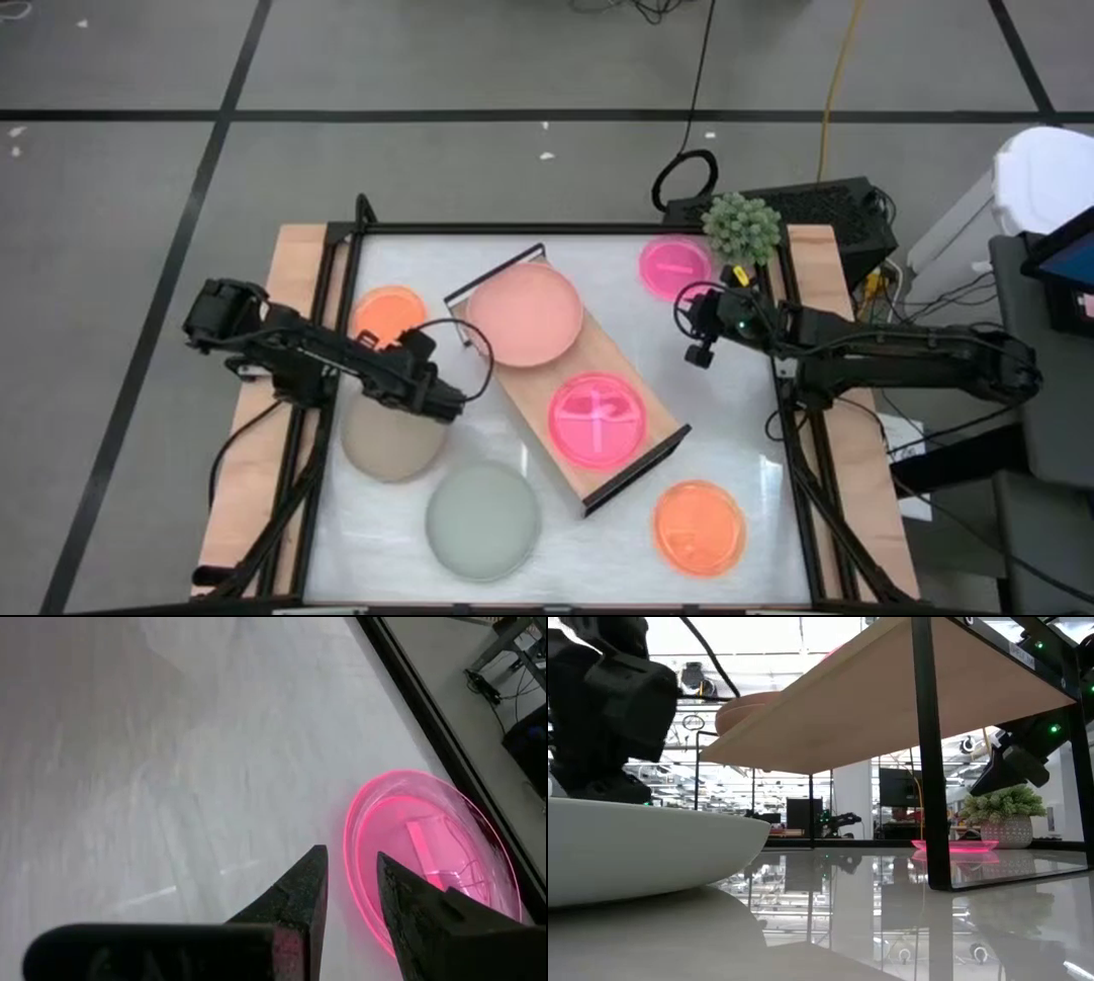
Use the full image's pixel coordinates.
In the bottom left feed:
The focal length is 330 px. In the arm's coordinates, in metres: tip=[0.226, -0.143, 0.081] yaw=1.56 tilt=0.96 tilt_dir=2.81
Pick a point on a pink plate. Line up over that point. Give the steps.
Pink plate: pixel (430, 855)
Going straight down, the gripper lands at: (269, 910)
Gap right in the picture ≈ 0.122 m
Gap up in the picture ≈ 0.050 m
Picture right, in the arm's axes = (cos(yaw), sin(yaw)) = (cos(1.56), sin(1.56)) = (0.011, 1.000)
Picture up, in the arm's axes = (-sin(yaw), cos(yaw)) = (-1.000, 0.011)
Move = gap right × picture right + gap up × picture up = 0.122 × (0.011, 1.000) + 0.050 × (-1.000, 0.011) = (-0.049, 0.123) m
New position = tip + move = (0.226, -0.143) + (-0.049, 0.123) = (0.177, -0.020) m
Distance to move = √((-0.049)² + 0.123²) = 0.132 m
Lined up before the move (within 0.02 m)? 0.132 ≥ 0.02, so no
